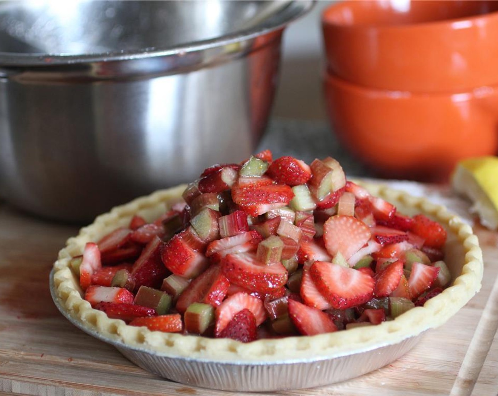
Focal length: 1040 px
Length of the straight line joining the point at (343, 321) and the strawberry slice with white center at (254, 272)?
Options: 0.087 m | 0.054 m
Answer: 0.054 m
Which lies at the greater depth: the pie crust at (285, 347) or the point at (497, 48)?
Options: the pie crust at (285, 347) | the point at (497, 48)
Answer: the point at (497, 48)
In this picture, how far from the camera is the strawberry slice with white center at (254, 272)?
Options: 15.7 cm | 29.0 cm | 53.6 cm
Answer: 53.6 cm
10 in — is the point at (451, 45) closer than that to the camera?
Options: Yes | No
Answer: No
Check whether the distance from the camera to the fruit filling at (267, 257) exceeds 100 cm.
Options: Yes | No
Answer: No
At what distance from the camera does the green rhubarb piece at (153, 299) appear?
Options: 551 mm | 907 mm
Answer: 551 mm
